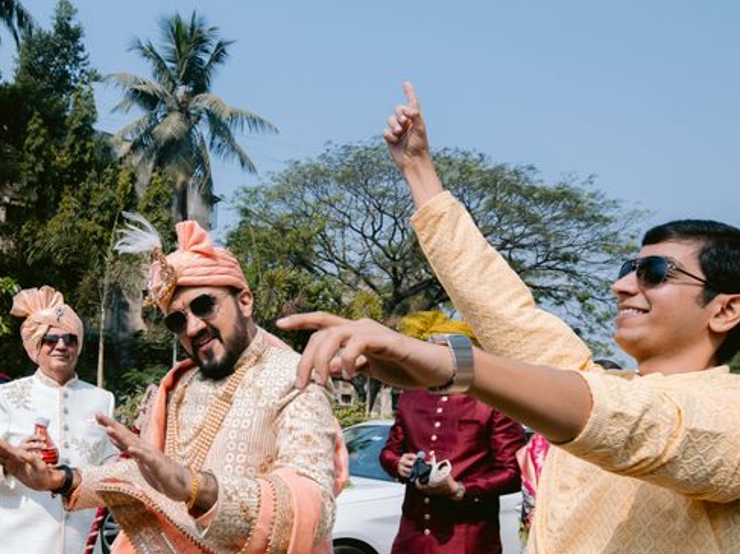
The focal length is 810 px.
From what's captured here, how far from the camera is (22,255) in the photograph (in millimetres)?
19881

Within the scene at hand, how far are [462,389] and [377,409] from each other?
85.5ft

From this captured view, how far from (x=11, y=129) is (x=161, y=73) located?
737cm

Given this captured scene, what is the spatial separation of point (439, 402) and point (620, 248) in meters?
26.5

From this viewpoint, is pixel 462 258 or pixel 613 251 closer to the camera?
pixel 462 258

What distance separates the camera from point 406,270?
1161 inches

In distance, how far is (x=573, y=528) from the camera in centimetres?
171

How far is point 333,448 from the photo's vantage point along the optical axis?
200 centimetres

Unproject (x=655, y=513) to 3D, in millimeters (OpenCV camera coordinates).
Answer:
(522, 446, 1606)

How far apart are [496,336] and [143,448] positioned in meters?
0.78

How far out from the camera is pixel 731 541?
1.58m

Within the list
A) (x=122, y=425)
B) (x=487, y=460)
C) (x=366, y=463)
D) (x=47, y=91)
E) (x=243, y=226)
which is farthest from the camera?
(x=243, y=226)

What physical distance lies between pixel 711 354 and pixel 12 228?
21117 mm

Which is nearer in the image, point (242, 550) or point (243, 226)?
point (242, 550)

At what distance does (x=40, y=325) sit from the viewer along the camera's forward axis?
3729mm

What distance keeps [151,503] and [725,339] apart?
1.24 metres

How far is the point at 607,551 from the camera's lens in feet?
5.40

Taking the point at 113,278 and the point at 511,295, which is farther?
the point at 113,278

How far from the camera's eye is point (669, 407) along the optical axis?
129 cm

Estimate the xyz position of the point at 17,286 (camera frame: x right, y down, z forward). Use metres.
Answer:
(-8.64, 0.18, 18.94)

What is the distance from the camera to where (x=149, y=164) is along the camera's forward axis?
26796mm

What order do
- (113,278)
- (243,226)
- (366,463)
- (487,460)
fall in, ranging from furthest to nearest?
1. (243,226)
2. (113,278)
3. (366,463)
4. (487,460)

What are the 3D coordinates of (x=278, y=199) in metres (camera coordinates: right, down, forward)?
(-3.33, -2.75, 29.34)
